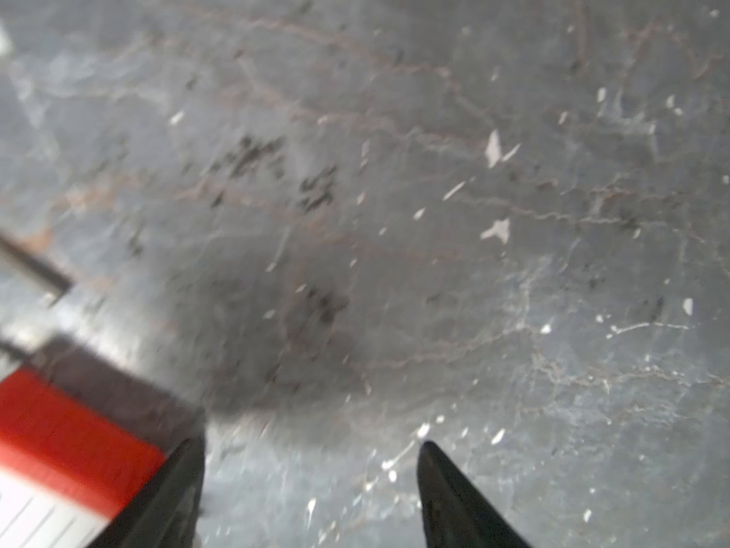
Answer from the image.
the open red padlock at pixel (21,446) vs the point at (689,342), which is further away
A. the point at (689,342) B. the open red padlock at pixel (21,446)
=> A. the point at (689,342)
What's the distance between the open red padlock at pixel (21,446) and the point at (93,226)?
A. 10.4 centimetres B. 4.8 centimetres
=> B. 4.8 centimetres
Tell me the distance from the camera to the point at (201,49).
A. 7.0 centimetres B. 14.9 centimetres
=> A. 7.0 centimetres
